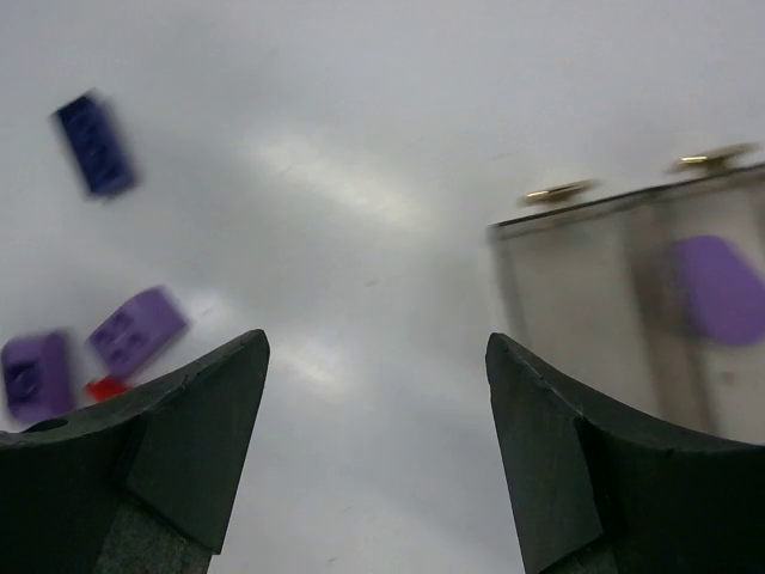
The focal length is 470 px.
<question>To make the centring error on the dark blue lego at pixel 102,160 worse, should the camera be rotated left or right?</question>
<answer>Right</answer>
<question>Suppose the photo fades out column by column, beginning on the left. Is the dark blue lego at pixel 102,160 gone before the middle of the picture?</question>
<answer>Yes</answer>
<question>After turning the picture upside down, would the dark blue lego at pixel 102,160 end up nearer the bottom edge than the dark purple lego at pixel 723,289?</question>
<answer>Yes</answer>
